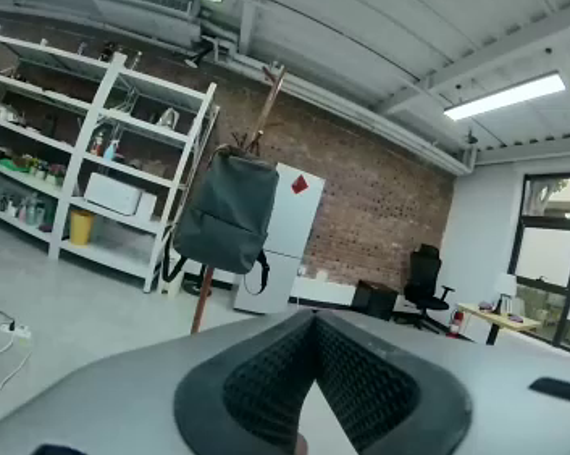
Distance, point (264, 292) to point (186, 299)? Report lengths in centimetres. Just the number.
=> 72
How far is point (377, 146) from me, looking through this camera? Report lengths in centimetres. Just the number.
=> 304
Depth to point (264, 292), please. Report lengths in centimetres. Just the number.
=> 231
